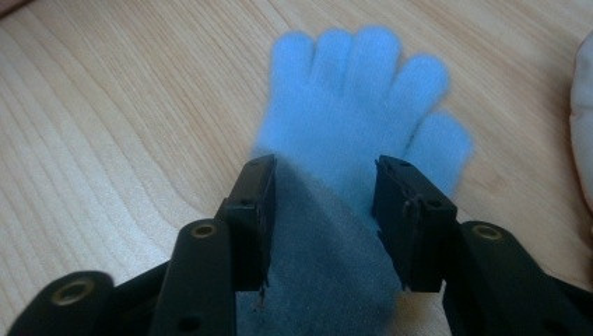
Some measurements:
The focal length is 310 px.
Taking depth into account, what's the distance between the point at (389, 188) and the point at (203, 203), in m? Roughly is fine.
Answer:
0.07m or so.
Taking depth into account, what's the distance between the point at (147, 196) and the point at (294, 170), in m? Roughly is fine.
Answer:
0.06m or so.
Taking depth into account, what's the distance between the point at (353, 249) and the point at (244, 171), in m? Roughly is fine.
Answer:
0.04m or so.
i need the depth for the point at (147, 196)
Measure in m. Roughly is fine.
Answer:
Roughly 0.12m.
